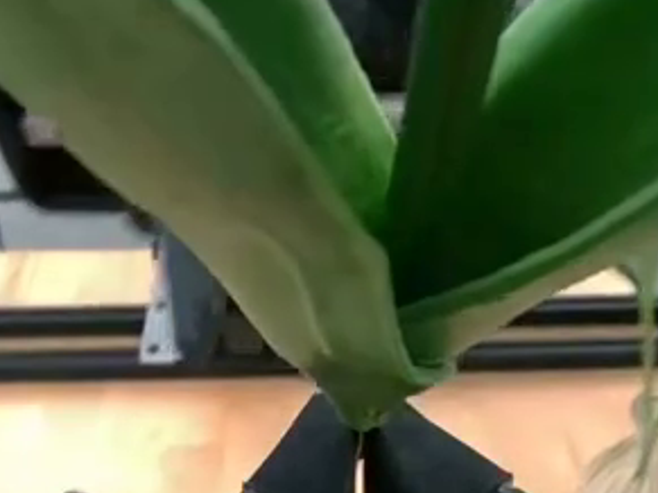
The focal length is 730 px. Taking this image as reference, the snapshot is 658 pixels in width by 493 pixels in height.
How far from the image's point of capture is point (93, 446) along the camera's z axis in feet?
1.687

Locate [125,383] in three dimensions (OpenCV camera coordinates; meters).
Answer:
(-0.163, 0.110, 0.571)

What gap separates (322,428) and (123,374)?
0.513 metres

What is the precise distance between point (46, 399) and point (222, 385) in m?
0.138

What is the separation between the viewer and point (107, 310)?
0.615 m

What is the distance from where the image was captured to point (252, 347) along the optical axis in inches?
22.94

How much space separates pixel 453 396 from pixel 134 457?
24.7 cm

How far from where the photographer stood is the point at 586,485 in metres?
0.458

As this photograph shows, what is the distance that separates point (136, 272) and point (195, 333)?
0.130 meters

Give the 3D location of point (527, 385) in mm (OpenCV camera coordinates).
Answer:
(158, 112, 587)

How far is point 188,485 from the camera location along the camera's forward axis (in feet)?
1.612

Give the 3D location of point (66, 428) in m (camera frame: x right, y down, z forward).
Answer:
(-0.196, 0.136, 0.527)

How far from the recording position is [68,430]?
1.730 ft

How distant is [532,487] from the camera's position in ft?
1.652

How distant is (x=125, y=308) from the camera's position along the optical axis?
619mm

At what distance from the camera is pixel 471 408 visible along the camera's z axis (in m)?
0.563

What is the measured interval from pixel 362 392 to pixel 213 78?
4.4 cm
